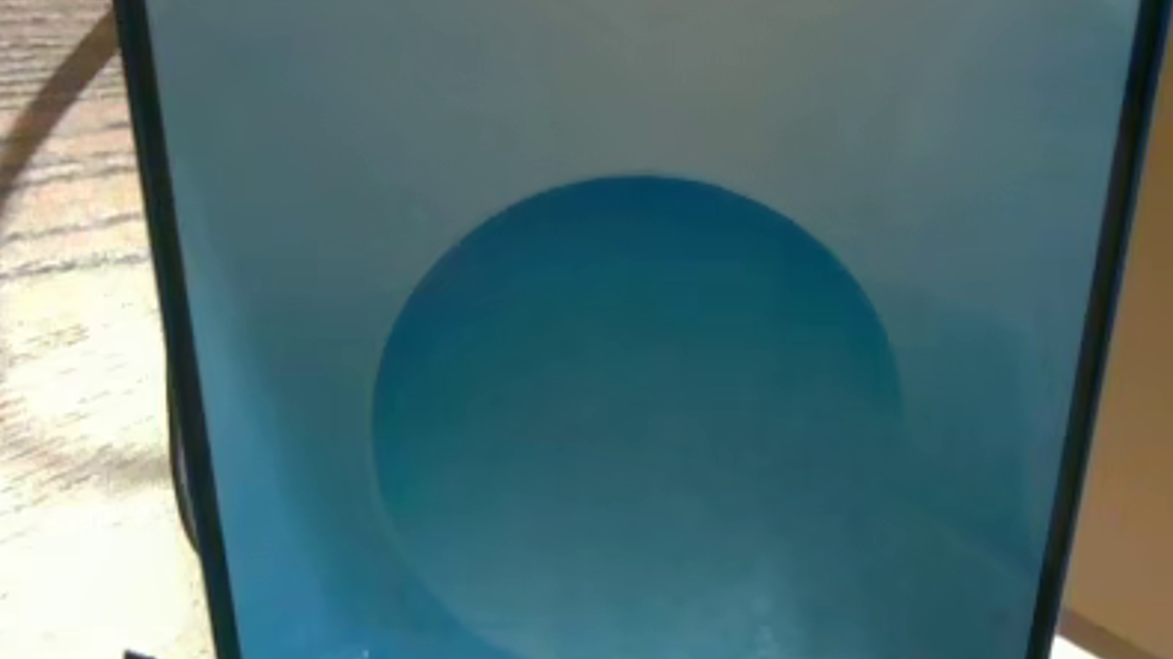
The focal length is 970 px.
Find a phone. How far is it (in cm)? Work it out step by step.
Pixel: (639, 149)
Edges: (179, 400), (1094, 400)
Span in pixels = 1094 - 179 = 915 px
Real span ~ 7.6 cm
Distance = focal length * real span / span in pixels = 970 * 7.6 / 915 = 8.1 cm
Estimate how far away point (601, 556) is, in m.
0.09
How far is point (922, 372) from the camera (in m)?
0.08
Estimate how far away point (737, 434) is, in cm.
8.2
